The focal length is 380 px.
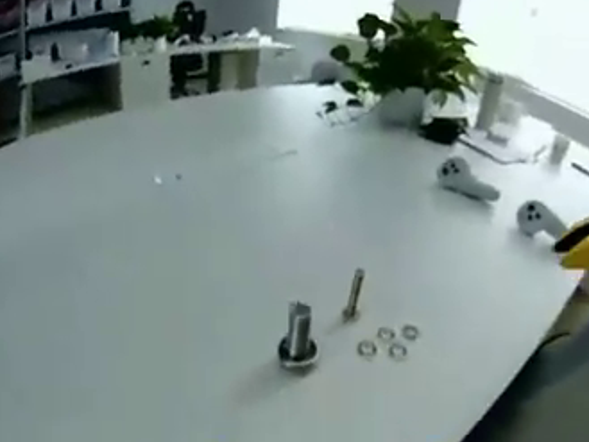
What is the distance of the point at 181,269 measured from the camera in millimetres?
443

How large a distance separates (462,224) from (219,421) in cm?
49.6

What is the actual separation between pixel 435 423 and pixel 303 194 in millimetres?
428

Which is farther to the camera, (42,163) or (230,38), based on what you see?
(230,38)

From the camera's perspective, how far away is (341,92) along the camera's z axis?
1.449 metres

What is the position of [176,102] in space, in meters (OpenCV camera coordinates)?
(-0.387, -0.397, 1.168)

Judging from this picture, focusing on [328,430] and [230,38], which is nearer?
[328,430]

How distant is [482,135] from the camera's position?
45.19 inches

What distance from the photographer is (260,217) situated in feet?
1.835

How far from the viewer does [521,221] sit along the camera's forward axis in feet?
1.960

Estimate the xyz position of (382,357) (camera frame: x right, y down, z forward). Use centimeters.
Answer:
(8.5, 13.1, 34.5)

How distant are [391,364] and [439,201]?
1.330 feet

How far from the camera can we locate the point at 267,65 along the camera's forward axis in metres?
3.611

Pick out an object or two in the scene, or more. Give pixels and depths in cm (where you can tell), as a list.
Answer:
- shelves [65, 9]: 412.2 cm
- windows [566, 9]
- stud [298, 335]: 30.8 cm

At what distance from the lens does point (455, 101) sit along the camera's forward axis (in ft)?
3.731

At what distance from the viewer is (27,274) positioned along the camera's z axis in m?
0.415

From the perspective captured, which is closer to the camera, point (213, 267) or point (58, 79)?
point (213, 267)

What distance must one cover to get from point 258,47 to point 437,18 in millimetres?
2837
